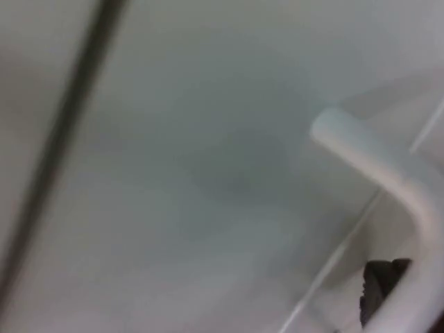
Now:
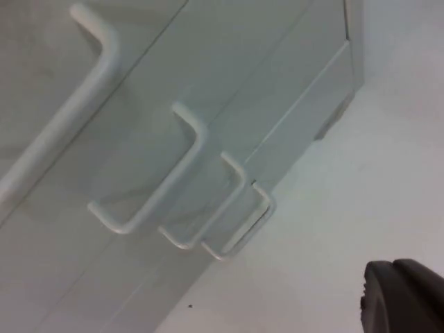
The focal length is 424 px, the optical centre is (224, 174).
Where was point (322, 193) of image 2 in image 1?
out of view
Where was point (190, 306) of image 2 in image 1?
out of view
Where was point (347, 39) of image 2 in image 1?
out of view
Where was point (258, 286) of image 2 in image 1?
out of view
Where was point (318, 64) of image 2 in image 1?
out of view
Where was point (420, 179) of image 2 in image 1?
out of view
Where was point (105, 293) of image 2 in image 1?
out of view
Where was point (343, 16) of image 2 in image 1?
out of view
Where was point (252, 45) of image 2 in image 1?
out of view
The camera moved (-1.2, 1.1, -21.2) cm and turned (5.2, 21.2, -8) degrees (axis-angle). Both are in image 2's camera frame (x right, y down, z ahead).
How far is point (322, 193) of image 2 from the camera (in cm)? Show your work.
Same point in image 1: out of view, so can't triangulate
Estimated depth ≈ 39.2 cm
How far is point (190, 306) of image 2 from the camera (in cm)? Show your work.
Same point in image 1: out of view, so can't triangulate
Estimated depth ≈ 40.6 cm
